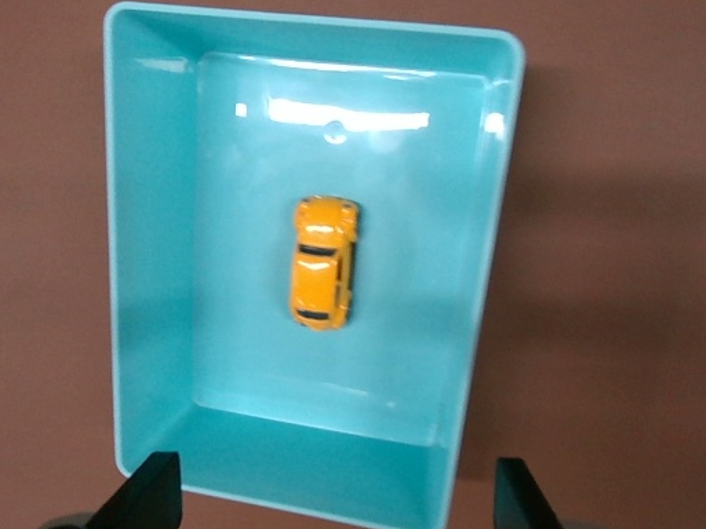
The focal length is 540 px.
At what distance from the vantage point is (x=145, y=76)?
1.193 ft

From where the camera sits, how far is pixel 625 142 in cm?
37.3

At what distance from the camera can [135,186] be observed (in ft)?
1.214

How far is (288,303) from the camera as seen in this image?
44.8 centimetres

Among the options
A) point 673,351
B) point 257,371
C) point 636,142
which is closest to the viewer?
point 636,142

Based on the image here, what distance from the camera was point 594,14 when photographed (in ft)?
1.182

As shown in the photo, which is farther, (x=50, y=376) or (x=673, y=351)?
(x=50, y=376)

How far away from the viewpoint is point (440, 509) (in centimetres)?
35.7

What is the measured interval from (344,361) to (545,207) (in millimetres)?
204

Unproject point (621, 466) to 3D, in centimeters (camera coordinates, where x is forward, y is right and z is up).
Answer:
(42.3, 22.1, -16.6)

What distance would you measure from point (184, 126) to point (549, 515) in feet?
1.242

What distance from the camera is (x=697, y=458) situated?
410 millimetres

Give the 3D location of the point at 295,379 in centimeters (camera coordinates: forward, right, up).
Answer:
(46.2, -4.9, -10.0)

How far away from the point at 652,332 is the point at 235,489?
334mm

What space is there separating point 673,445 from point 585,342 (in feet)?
0.373

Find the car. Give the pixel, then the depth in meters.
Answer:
(321, 259), 0.396 meters

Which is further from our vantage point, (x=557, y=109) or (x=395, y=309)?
(x=395, y=309)

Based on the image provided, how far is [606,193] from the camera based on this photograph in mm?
383
